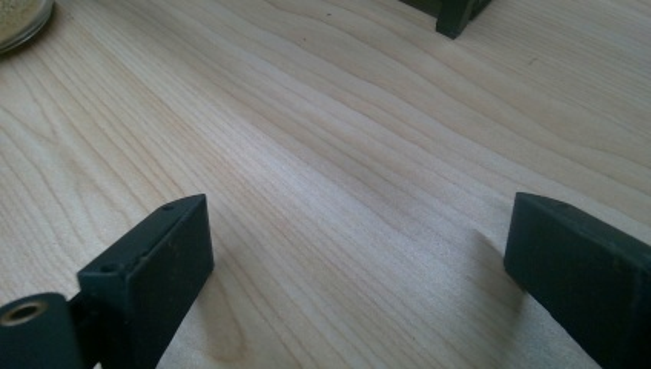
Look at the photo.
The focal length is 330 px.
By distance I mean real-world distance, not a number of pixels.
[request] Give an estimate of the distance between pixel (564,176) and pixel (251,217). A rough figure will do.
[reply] 91 millimetres
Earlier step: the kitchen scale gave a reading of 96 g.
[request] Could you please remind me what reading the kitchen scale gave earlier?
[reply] The kitchen scale gave a reading of 96 g.
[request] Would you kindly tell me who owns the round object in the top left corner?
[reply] Sorry, I can't tell from the photo.
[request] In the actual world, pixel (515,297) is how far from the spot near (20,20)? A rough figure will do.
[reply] 188 millimetres
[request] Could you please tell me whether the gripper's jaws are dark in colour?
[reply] Yes, the gripper's jaws are dark.
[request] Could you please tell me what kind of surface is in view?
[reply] It is a light surface with a wood-grain pattern.
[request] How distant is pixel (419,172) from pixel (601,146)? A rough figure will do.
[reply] 58 millimetres
